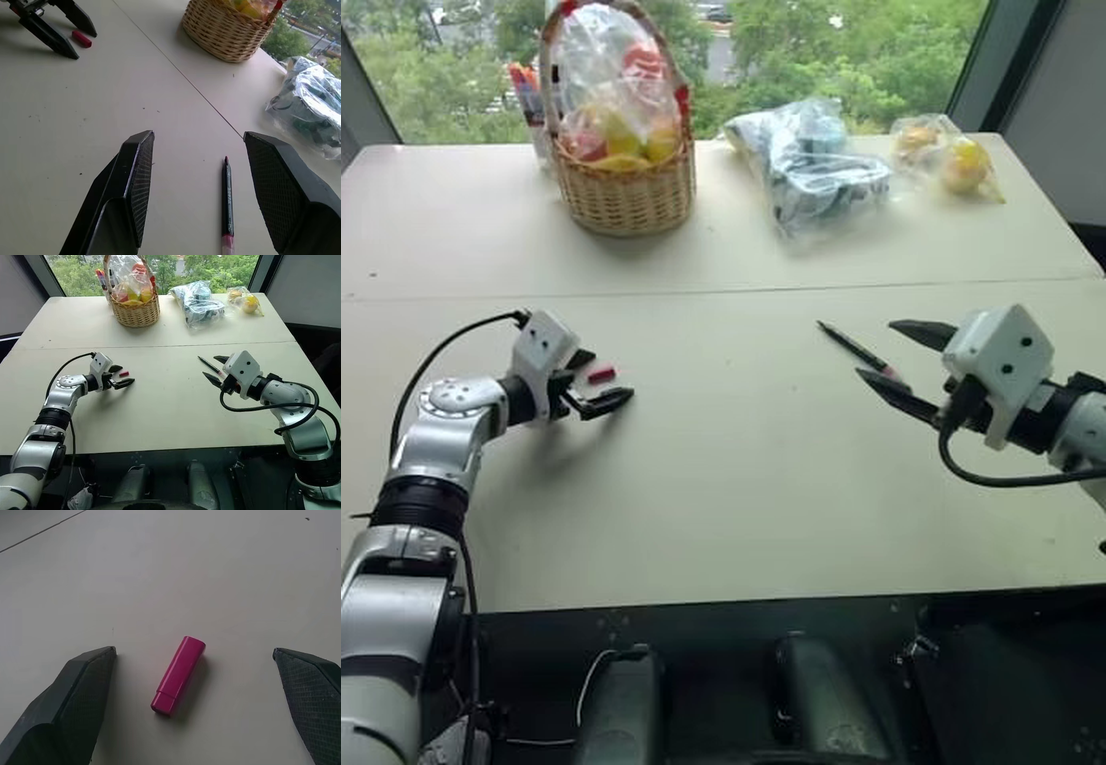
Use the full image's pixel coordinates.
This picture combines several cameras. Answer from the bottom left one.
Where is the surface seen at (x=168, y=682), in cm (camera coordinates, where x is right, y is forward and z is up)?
(-0.1, 8.6, -1.7)

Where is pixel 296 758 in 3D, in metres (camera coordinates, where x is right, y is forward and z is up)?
(0.046, 0.084, -0.045)

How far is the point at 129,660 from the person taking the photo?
0.100 metres

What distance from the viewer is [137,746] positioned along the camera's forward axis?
8.5cm

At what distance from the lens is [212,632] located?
0.107 metres

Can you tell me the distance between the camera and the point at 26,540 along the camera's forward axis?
13.9cm

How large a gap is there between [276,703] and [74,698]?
0.249ft

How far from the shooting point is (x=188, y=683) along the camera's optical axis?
8.8 cm

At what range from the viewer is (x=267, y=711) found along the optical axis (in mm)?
92

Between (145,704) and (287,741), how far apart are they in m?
0.056

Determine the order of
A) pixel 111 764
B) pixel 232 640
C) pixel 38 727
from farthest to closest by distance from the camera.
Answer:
1. pixel 232 640
2. pixel 111 764
3. pixel 38 727

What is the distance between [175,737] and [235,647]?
0.151 ft

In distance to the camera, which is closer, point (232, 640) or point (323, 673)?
point (323, 673)

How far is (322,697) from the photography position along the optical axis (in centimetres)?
6.7

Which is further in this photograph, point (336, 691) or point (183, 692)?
point (183, 692)

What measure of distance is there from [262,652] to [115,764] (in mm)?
74

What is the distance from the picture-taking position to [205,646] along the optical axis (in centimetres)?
9.4
